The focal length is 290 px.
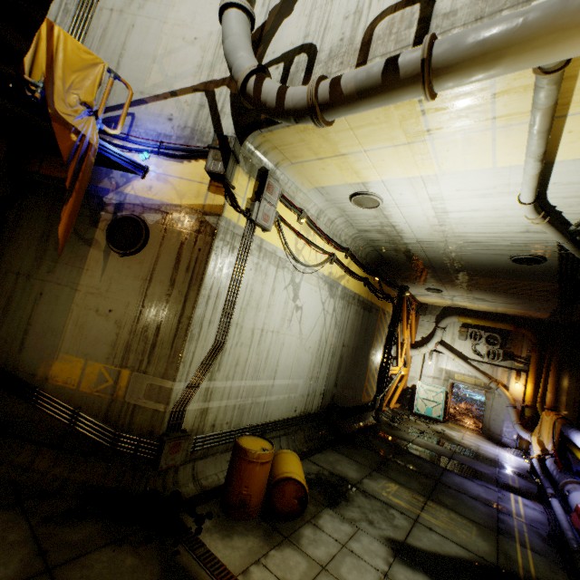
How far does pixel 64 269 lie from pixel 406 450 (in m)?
12.2

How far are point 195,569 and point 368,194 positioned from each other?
7639 mm

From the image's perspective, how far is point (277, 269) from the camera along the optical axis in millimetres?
7328

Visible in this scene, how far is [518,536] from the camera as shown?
6898mm

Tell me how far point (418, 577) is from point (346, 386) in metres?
6.81

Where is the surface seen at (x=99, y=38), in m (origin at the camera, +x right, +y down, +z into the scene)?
(-4.12, -5.43, 6.26)

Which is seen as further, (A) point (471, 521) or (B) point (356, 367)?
(B) point (356, 367)

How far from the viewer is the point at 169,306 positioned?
218 inches

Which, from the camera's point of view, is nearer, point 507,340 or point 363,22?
point 363,22

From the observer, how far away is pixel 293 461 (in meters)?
6.16

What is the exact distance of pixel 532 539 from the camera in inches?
271

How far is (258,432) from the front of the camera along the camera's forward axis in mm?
7488

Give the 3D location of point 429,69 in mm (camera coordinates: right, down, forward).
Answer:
(1531, -2428, 3191)

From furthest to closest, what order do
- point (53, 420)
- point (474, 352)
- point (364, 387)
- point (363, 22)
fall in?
point (474, 352) → point (364, 387) → point (53, 420) → point (363, 22)

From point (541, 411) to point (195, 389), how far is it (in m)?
17.5

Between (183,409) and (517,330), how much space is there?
1853 centimetres

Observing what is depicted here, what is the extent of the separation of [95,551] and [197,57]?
28.9 feet

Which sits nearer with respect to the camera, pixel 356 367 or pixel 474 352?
pixel 356 367

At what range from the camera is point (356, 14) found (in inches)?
187

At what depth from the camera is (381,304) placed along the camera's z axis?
13.7 meters

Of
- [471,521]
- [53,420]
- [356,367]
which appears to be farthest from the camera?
[356,367]

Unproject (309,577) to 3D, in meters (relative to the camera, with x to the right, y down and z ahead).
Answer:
(0.29, 4.30, 4.34)

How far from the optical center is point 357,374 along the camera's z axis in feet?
40.5
